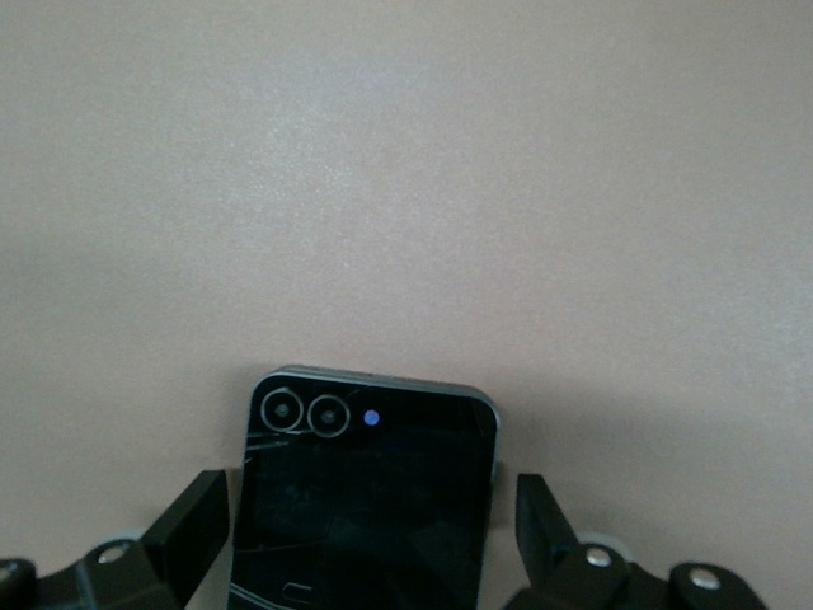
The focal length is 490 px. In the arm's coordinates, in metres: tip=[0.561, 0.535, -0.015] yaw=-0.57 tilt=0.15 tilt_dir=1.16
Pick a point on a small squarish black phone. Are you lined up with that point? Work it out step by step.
Small squarish black phone: at (382, 439)
Going straight down, the gripper lands at: (377, 485)
Error right in the image ~ 0.004 m
Error up in the image ~ 0.022 m
Image right, in the arm's axes = (cos(yaw), sin(yaw)) = (cos(-0.57), sin(-0.57)) = (0.842, -0.540)
Image up, in the arm's axes = (-sin(yaw), cos(yaw)) = (0.540, 0.842)
Move = error right * image right + error up * image up = 0.004 * (0.842, -0.540) + 0.022 * (0.540, 0.842) = (0.015, 0.016) m
Goal = tip + move = (0.561, 0.535) + (0.015, 0.016) = (0.576, 0.551) m
Length of the move = sqrt(0.015**2 + 0.016**2) = 0.022 m
Lined up (within 0.02 m)? 0.022 >= 0.02, so no
